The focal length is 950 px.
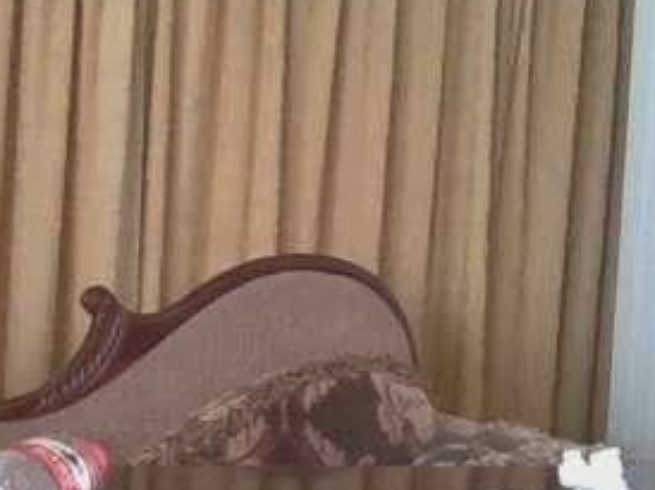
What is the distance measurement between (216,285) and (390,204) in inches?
40.01

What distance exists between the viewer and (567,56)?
331.1 centimetres

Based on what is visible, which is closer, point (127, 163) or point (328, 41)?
point (127, 163)

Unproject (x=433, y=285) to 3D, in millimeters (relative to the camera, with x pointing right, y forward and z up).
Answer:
(326, 3082, -133)

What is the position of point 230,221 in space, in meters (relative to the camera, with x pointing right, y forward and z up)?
(-0.288, 2.774, 0.069)

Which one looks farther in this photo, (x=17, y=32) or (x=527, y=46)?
(x=527, y=46)

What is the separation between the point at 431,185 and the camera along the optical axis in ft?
10.093

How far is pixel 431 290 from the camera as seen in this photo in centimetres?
308.0

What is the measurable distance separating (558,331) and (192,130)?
1402 mm

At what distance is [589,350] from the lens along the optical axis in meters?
3.316

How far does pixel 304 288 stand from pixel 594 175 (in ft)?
4.880

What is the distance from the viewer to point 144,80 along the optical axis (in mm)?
2621

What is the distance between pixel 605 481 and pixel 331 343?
1.333m

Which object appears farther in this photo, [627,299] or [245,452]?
[627,299]

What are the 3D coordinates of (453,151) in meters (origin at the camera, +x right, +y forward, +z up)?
(0.384, 3.127, 0.290)

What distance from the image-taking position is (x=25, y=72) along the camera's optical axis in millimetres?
2447

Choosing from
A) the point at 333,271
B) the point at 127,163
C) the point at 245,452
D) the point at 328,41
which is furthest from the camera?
the point at 328,41

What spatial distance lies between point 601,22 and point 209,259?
158.6 centimetres

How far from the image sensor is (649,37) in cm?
280.8

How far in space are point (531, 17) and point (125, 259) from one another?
1608 mm

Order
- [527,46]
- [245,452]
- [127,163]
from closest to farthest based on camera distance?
1. [245,452]
2. [127,163]
3. [527,46]

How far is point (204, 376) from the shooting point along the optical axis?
6.694ft

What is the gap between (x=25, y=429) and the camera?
1874mm
